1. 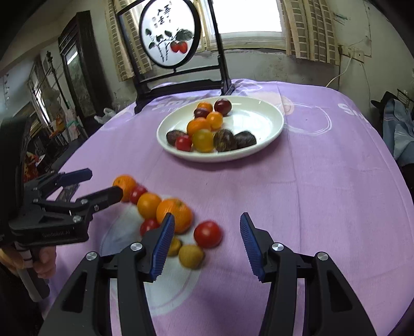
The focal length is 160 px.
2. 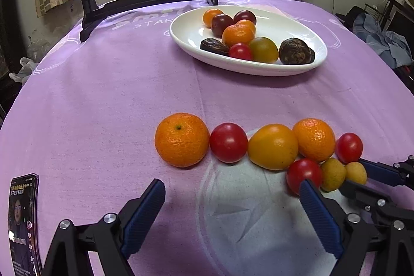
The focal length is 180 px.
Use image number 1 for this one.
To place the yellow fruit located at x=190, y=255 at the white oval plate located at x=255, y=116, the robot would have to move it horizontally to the right in the image.
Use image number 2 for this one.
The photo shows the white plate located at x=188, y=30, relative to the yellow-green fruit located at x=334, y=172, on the left.
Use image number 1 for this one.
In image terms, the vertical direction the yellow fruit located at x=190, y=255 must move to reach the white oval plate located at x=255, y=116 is up.
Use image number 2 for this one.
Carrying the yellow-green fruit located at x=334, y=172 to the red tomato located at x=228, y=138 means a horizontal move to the left in the frame.
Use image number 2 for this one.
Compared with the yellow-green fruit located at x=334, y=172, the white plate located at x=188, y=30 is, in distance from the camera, farther.
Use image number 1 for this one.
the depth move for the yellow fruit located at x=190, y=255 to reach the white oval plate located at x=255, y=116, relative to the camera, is farther
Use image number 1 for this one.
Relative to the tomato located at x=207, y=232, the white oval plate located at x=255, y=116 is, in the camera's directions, 4 in to the right, 7 in up and 7 in forward.
